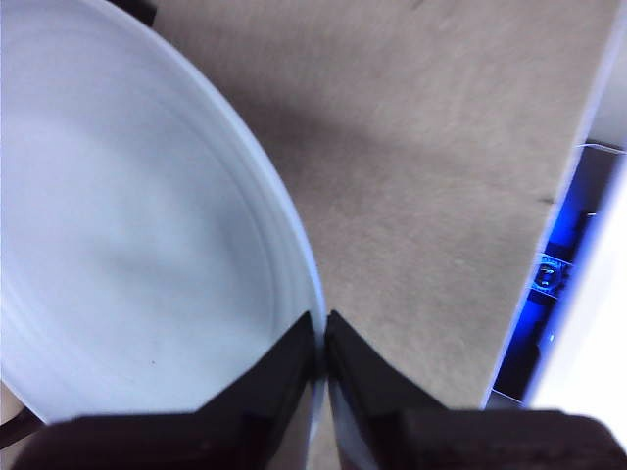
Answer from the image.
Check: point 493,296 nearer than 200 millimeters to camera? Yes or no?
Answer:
no
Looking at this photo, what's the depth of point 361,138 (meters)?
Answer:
0.328 meters
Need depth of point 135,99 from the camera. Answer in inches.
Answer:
5.4 inches
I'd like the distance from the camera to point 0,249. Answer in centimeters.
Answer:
17.9 centimeters
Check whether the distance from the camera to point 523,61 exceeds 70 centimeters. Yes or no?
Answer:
no
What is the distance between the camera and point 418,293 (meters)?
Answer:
0.320 meters
